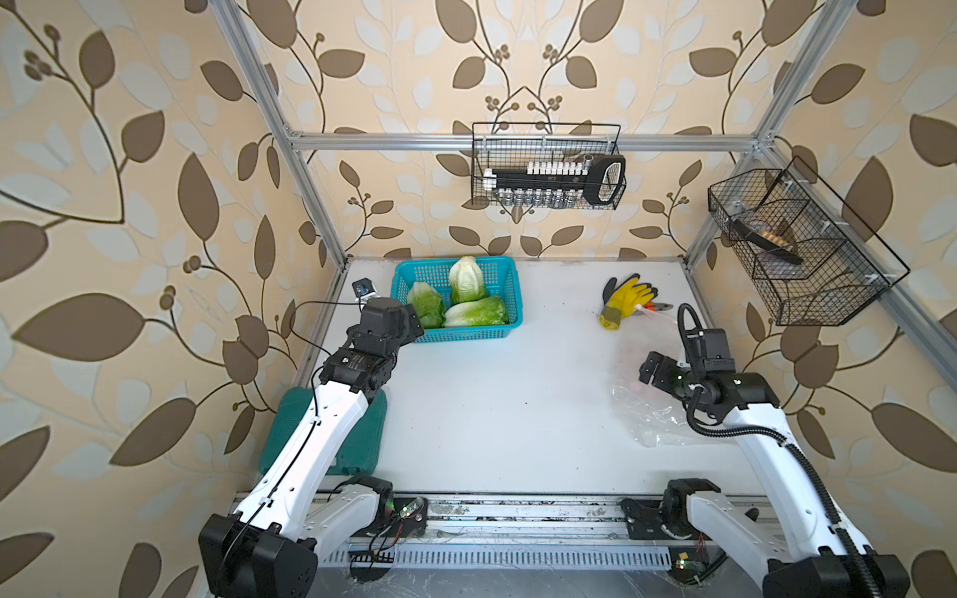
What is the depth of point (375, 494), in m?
0.64
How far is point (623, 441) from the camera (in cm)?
84.2
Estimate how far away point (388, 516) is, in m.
0.68
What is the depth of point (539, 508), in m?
0.77
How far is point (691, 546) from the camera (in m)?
0.73
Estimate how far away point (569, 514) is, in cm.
76.1
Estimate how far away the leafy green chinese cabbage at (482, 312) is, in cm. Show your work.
Actual size ≈ 12.9 cm
Edge pixels: (458, 316), (506, 309)
Size in pixels = sqrt((506 - 458)^2 + (316 - 309)^2) = 49 px
Focal length ≈ 370 px
Depth = focal length * actual size / size in pixels = 370 * 12.9 / 49 = 97.4 cm
